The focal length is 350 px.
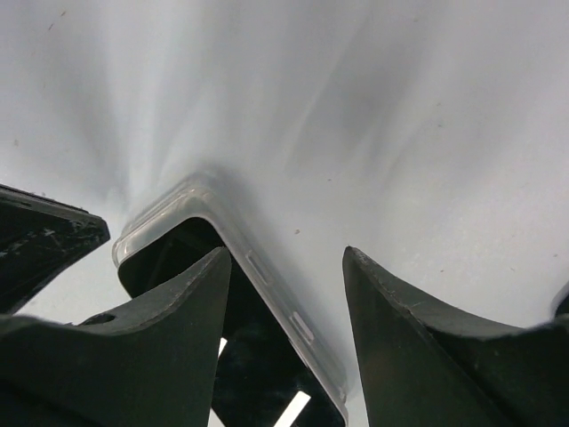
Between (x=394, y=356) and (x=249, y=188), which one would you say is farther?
(x=249, y=188)

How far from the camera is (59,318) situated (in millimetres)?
237

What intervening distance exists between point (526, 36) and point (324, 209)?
11.6cm

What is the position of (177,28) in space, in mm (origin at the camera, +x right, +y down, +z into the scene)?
(-55, -93, 179)

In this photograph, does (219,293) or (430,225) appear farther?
(430,225)

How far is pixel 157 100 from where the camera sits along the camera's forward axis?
0.621ft

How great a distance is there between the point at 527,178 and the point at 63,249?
0.218m

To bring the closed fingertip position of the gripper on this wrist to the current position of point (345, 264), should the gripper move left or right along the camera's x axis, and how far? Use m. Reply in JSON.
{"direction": "right", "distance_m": 0.027}

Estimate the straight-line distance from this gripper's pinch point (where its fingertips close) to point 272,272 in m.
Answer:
0.050

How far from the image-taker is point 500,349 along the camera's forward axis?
0.146ft

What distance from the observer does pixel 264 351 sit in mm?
196

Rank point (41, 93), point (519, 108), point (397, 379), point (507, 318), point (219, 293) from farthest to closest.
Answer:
point (41, 93)
point (507, 318)
point (519, 108)
point (219, 293)
point (397, 379)

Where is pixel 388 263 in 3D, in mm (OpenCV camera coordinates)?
(54, 28, 181)

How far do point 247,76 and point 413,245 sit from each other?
0.393 feet

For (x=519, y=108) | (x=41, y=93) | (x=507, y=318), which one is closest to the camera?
(x=519, y=108)

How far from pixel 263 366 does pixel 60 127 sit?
18.4 centimetres

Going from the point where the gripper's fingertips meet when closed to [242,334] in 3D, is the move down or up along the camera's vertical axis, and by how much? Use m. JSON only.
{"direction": "down", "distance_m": 0.052}

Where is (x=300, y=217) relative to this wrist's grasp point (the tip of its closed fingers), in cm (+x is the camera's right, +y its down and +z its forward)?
(0.9, -1.3, 3.6)

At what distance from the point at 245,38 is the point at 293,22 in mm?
25

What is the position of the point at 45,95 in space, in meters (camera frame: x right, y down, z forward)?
(-0.139, -0.067, 0.203)

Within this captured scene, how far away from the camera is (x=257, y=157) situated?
184 millimetres

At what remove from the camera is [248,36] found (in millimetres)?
172

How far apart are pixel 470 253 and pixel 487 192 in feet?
0.101

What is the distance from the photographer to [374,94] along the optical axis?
16.5 centimetres

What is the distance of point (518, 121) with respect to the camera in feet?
0.507

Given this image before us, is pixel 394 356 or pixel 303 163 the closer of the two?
pixel 394 356

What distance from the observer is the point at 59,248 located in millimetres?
161
